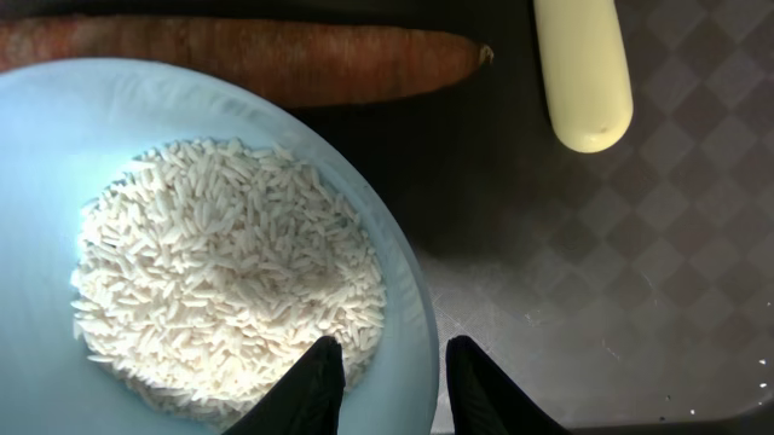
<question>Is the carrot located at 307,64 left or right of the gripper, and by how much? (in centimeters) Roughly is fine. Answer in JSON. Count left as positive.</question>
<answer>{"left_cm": 2}</answer>
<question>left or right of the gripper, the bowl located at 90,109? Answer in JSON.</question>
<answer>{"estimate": "left"}</answer>
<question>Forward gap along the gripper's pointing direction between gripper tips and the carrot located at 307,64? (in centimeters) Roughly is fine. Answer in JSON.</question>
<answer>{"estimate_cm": 3}</answer>
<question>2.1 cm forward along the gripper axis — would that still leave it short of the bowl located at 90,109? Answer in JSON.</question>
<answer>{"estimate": false}</answer>
